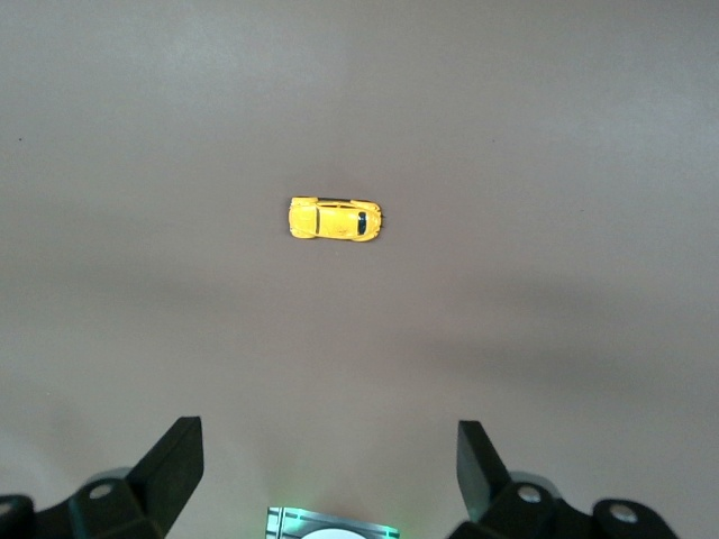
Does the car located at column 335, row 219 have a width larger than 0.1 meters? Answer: no
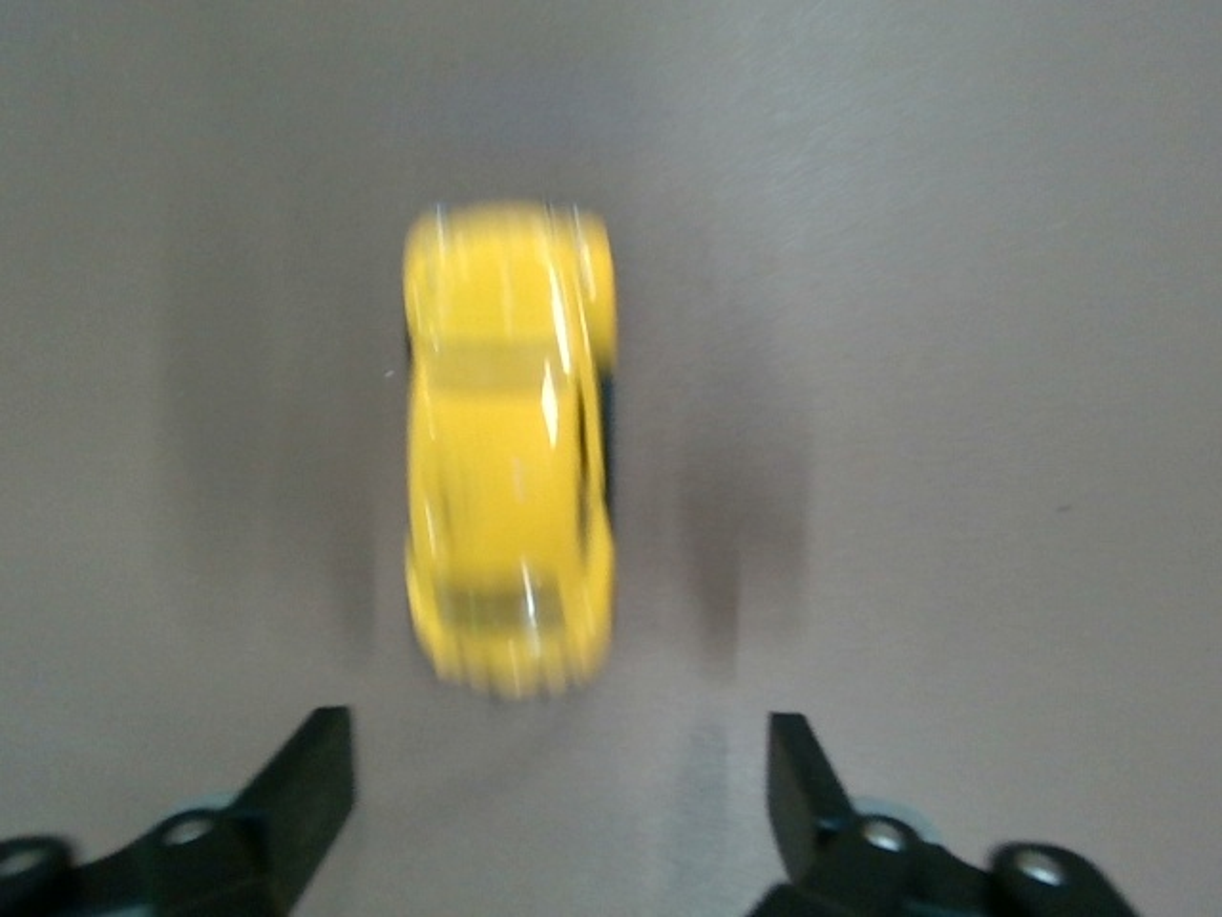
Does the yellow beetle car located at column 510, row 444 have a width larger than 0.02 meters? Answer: yes
